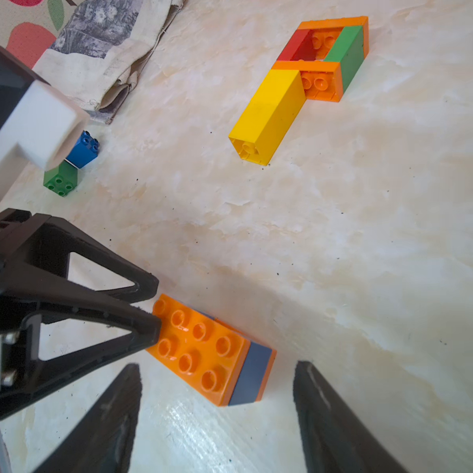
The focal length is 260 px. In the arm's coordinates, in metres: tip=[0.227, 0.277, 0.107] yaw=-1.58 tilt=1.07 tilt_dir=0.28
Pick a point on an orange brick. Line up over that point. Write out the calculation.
Orange brick: pixel (321, 74)
Where the gripper would land: (284, 388)
Gap right in the picture ≈ 0.068 m
Gap up in the picture ≈ 0.219 m
Picture right, in the arm's axes = (cos(yaw), sin(yaw)) = (cos(-1.58), sin(-1.58)) = (-0.009, -1.000)
Picture up, in the arm's axes = (-sin(yaw), cos(yaw)) = (1.000, -0.009)
Move = gap right * picture right + gap up * picture up = 0.068 * (-0.009, -1.000) + 0.219 * (1.000, -0.009) = (0.218, -0.070) m
Goal = tip + move = (0.227, 0.277) + (0.218, -0.070) = (0.445, 0.207) m
Length of the move = sqrt(0.218^2 + (-0.070)^2) = 0.229 m
Lined up before moving (within 0.02 m)? 0.229 >= 0.02, so no
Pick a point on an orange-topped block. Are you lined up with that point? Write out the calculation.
Orange-topped block: pixel (201, 349)
Where the gripper would land: (284, 388)
Gap right in the picture ≈ -0.027 m
Gap up in the picture ≈ 0.016 m
Picture right, in the arm's axes = (cos(yaw), sin(yaw)) = (cos(-1.58), sin(-1.58)) = (-0.009, -1.000)
Picture up, in the arm's axes = (-sin(yaw), cos(yaw)) = (1.000, -0.009)
Move = gap right * picture right + gap up * picture up = -0.027 * (-0.009, -1.000) + 0.016 * (1.000, -0.009) = (0.016, 0.027) m
Goal = tip + move = (0.227, 0.277) + (0.016, 0.027) = (0.243, 0.304) m
Length of the move = sqrt(0.016^2 + 0.027^2) = 0.031 m
Lined up (within 0.02 m)? 0.031 >= 0.02, so no
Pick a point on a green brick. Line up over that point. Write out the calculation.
Green brick: pixel (345, 53)
Where the gripper would land: (284, 388)
Gap right in the picture ≈ 0.089 m
Gap up in the picture ≈ 0.225 m
Picture right, in the arm's axes = (cos(yaw), sin(yaw)) = (cos(-1.58), sin(-1.58)) = (-0.009, -1.000)
Picture up, in the arm's axes = (-sin(yaw), cos(yaw)) = (1.000, -0.009)
Move = gap right * picture right + gap up * picture up = 0.089 * (-0.009, -1.000) + 0.225 * (1.000, -0.009) = (0.224, -0.091) m
Goal = tip + move = (0.227, 0.277) + (0.224, -0.091) = (0.451, 0.186) m
Length of the move = sqrt(0.224^2 + (-0.091)^2) = 0.242 m
Lined up before moving (within 0.02 m)? 0.242 >= 0.02, so no
